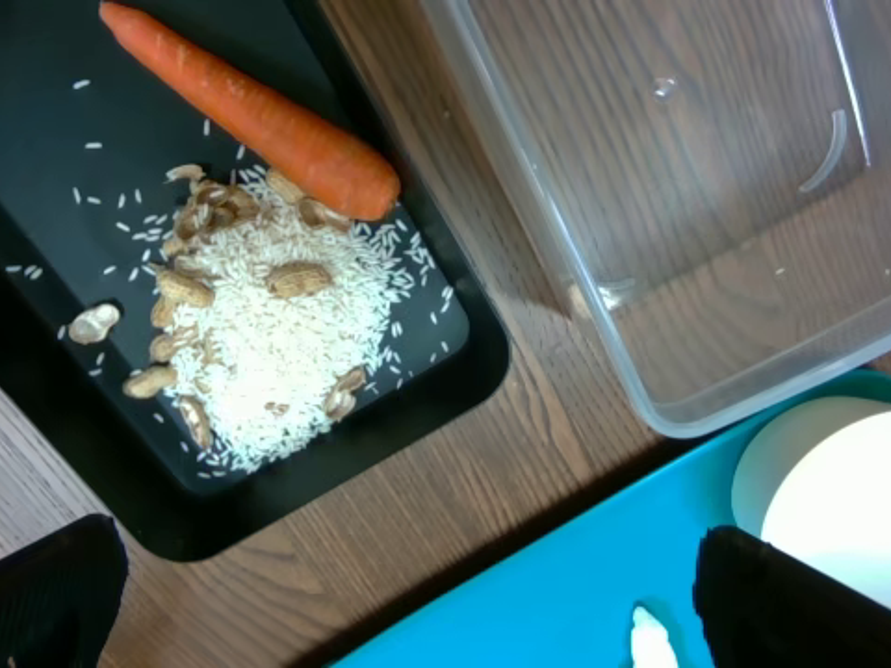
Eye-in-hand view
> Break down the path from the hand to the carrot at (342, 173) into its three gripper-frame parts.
Estimate: 28 millimetres to the left, 25 millimetres up and 171 millimetres forward.
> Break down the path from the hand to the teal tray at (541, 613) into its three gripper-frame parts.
Estimate: 73 millimetres to the right, 223 millimetres down and 169 millimetres forward.
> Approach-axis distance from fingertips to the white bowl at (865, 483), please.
Approximately 155 millimetres.
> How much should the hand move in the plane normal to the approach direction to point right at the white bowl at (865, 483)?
Aligning the claw with the white bowl at (865, 483) in the end effector's frame takes 216 millimetres to the right and 117 millimetres down.
